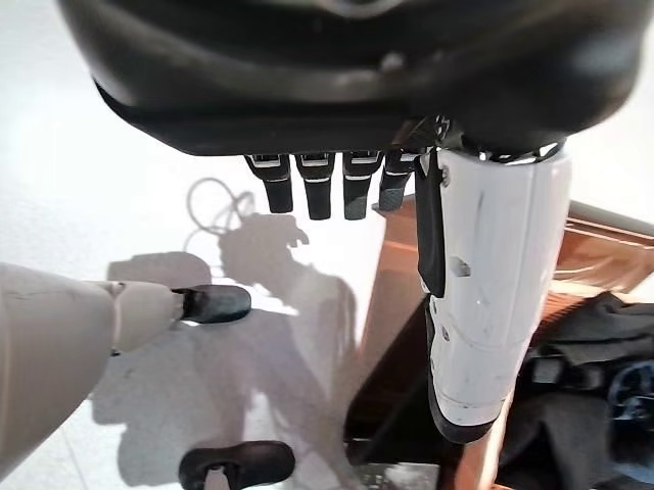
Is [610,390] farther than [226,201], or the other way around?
[226,201]

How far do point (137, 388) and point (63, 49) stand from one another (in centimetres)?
58.7

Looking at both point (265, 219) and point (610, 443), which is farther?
point (265, 219)

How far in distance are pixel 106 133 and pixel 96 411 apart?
453 millimetres

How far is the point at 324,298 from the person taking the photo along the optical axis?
62.6 cm

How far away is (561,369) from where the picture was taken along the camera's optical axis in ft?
1.112

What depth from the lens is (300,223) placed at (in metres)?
0.641

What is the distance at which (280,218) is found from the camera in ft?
2.070

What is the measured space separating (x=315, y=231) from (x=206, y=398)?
342 millimetres

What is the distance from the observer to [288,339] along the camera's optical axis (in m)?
0.596

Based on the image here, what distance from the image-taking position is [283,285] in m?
0.611

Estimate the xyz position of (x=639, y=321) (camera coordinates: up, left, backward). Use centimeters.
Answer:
(-8.0, -29.7, -32.5)

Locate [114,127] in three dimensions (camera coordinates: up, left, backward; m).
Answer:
(0.195, 0.383, -0.575)

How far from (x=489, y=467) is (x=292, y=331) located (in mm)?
364

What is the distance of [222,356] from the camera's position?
564mm

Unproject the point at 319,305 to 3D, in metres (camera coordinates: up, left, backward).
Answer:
(-0.123, 0.032, -0.621)

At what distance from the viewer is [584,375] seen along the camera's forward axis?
0.327 m

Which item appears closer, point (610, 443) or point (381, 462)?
point (610, 443)

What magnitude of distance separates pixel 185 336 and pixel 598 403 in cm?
55.3

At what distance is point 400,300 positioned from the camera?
665mm

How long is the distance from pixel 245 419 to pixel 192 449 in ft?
0.295
